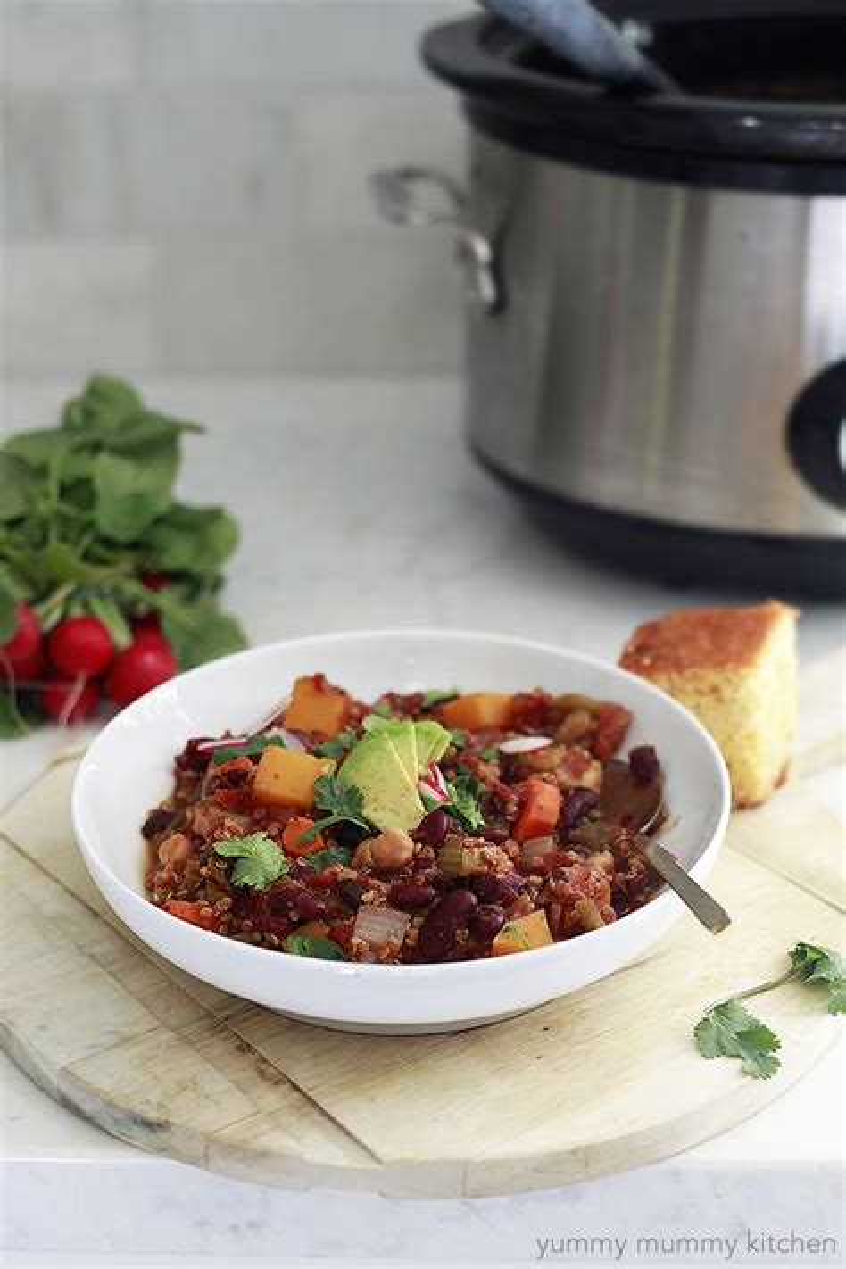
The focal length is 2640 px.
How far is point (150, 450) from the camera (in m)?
1.043
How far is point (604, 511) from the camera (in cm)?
103.1
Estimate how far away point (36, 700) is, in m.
0.998
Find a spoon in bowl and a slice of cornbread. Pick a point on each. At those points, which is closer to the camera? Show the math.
Spoon in bowl: at (661, 859), depth ≈ 78.9 cm
Slice of cornbread: at (730, 684), depth ≈ 90.3 cm
Comparison: 78.9 < 90.3
Answer: spoon in bowl
